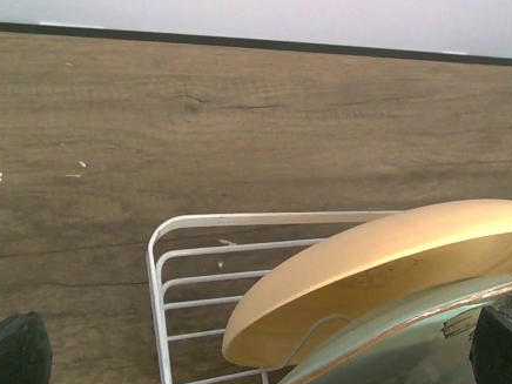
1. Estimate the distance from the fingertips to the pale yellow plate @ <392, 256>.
The straight-line distance between the gripper tips and the pale yellow plate @ <392, 256> is 9.3 centimetres.
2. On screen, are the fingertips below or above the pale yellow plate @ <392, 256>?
The fingertips appear below the pale yellow plate @ <392, 256> in the 2D image.
